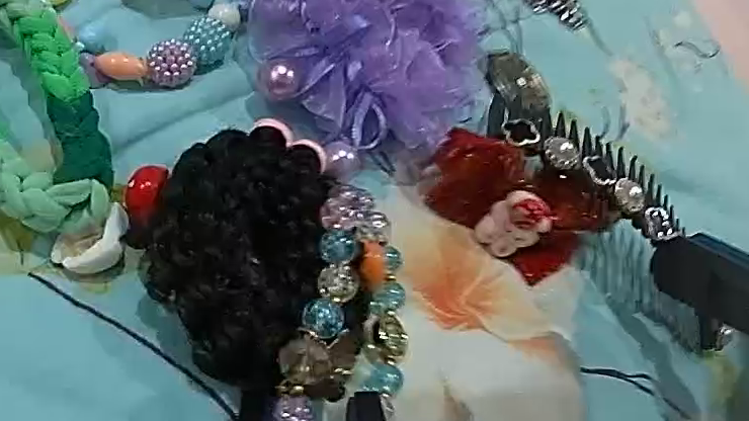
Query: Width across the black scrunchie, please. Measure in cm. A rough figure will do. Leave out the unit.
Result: 4
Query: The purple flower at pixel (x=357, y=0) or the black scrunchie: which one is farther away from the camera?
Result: purple flower
